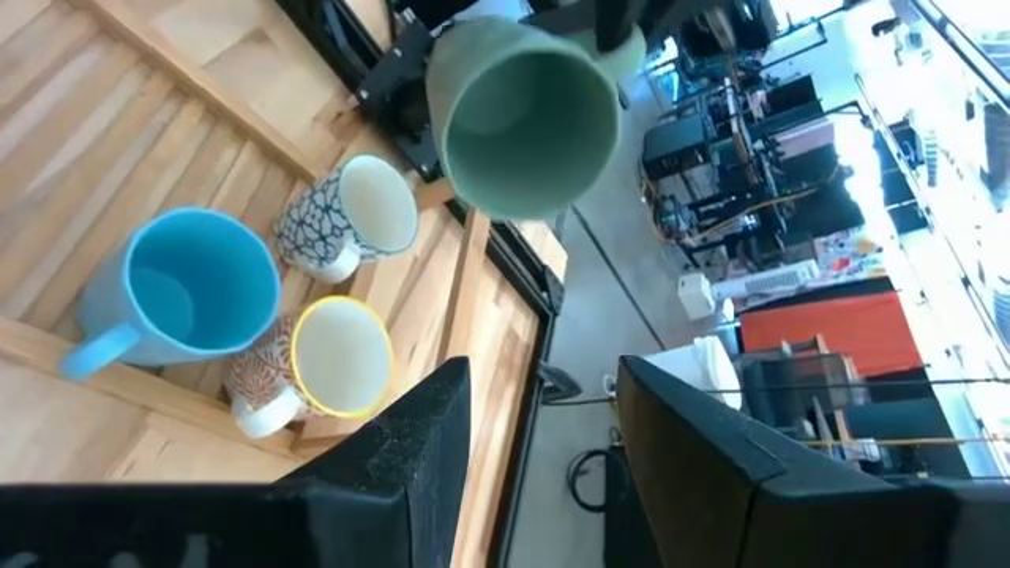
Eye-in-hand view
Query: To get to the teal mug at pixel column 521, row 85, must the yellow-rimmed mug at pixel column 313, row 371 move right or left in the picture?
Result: Right
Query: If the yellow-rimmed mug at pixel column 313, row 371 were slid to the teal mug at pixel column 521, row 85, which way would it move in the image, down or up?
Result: Up
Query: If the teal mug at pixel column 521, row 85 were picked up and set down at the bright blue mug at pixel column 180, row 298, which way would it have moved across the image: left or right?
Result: Left
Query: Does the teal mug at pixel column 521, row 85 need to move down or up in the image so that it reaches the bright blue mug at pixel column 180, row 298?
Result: Down
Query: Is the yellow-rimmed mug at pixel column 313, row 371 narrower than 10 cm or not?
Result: Yes
